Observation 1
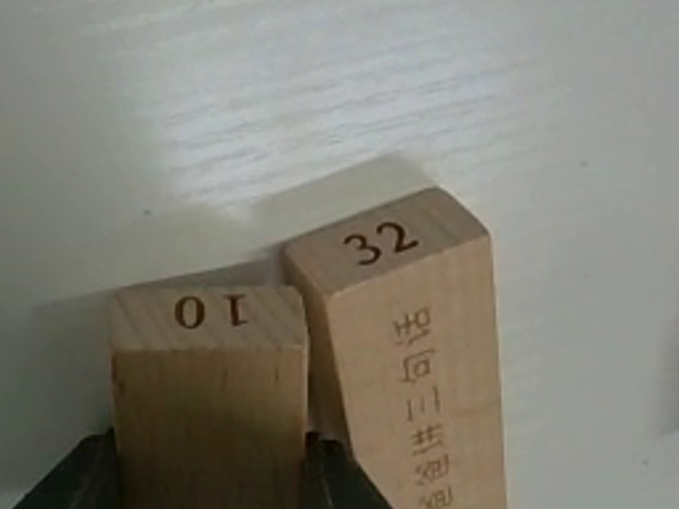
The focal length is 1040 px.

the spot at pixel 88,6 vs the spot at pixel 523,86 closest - the spot at pixel 88,6
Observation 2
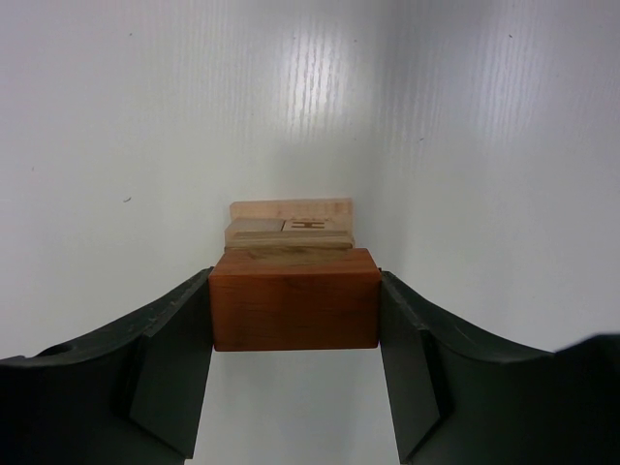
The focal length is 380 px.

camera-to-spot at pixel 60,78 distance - 22.7 centimeters
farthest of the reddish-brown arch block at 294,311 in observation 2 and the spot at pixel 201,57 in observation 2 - the spot at pixel 201,57 in observation 2
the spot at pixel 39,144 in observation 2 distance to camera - 23.6 centimeters
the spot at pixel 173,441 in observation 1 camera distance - 13.0 centimeters
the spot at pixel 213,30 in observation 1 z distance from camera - 12.2 centimeters
